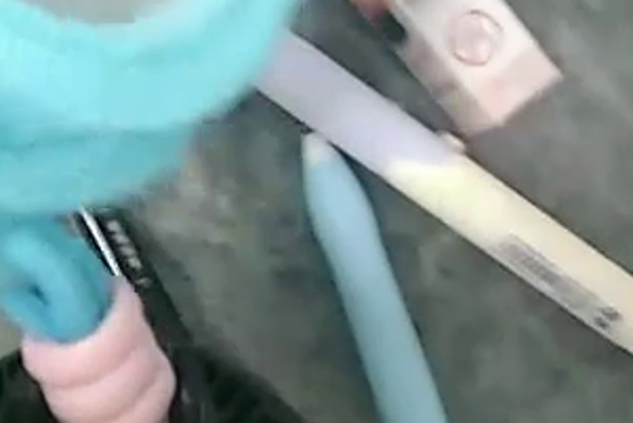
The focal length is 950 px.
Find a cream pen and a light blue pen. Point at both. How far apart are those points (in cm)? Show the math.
Cream pen: pixel (305, 83), depth: about 18.2 cm
Light blue pen: pixel (409, 405), depth: about 18.3 cm
Offset across the image: about 6.5 cm
Depth offset = 18.3 - 18.2 = 0.1 cm
Straight-line distance = sqrt(offset across the image^2 + depth offset^2) = sqrt(6.5^2 + 0.1^2) = 6.5 cm
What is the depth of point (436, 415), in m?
0.184
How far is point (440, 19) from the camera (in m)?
0.184
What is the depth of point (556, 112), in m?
0.188
